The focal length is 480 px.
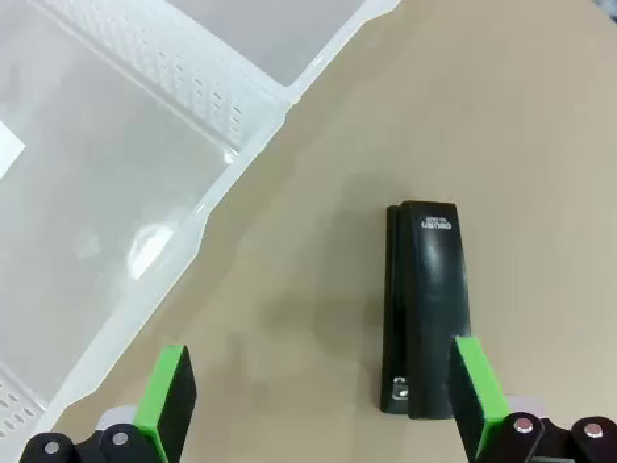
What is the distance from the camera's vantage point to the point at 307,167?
27.1 cm

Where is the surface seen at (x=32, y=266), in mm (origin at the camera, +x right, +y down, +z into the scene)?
(-156, 21, 240)

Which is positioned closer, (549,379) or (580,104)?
(549,379)

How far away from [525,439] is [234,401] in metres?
0.191

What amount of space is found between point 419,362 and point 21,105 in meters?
0.267

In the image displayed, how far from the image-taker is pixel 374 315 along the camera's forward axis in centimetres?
26.7

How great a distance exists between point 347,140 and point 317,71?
0.080 metres

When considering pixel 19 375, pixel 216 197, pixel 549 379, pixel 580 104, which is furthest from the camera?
pixel 580 104

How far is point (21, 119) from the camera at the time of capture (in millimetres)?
247

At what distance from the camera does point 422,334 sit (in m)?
0.220

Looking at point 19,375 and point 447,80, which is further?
point 447,80

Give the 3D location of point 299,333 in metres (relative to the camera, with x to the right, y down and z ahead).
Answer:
(-0.005, 0.056, 0.260)

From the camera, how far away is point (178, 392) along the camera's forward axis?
0.122 m

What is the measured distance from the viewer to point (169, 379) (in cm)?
11.7

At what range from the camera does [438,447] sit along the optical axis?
0.264m

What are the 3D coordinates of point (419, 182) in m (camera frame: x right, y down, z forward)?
(0.066, -0.029, 0.280)

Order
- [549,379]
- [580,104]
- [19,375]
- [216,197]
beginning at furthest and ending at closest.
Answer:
[580,104] > [549,379] > [19,375] > [216,197]

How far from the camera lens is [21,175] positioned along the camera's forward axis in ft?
0.800

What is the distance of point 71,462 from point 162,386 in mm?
33

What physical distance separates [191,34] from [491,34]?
0.217m

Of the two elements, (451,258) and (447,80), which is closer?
(451,258)

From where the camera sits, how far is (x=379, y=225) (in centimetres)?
27.3

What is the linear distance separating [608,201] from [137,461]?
338 millimetres
